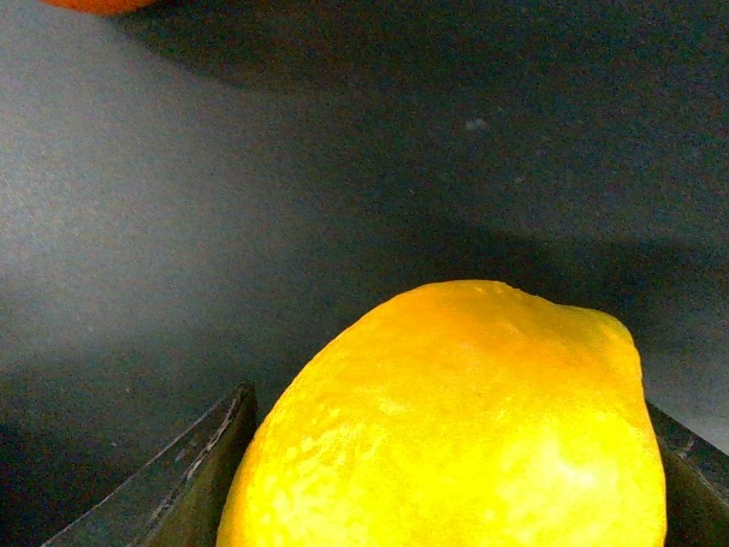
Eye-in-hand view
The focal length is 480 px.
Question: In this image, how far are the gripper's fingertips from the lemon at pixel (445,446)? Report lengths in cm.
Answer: 4.1

